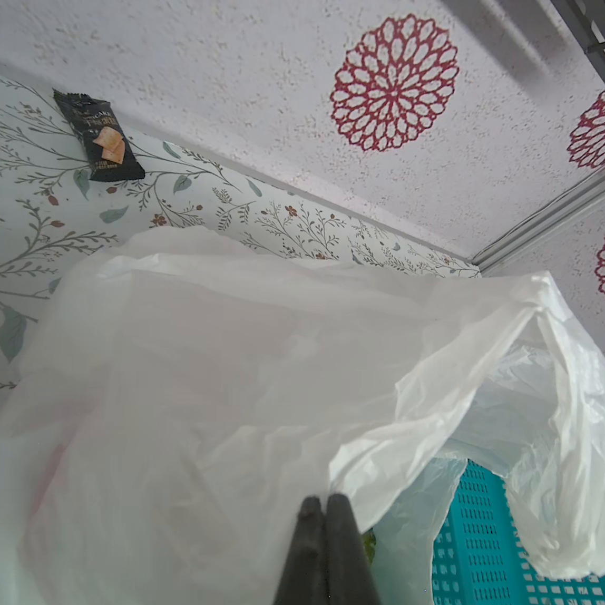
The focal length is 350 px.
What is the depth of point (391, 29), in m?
0.404
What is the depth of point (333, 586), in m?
0.067
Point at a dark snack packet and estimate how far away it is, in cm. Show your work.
Location: (89, 115)
Endpoints: (81, 94), (119, 180)
Size in pixels = √((119 − 81)² + (180 − 94)²) = 94 px
Actual size ≈ 8.8 cm
Depth = focal length × actual size ÷ size in pixels = 350 × 8.8 ÷ 94 = 32.8 cm
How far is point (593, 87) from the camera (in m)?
0.506
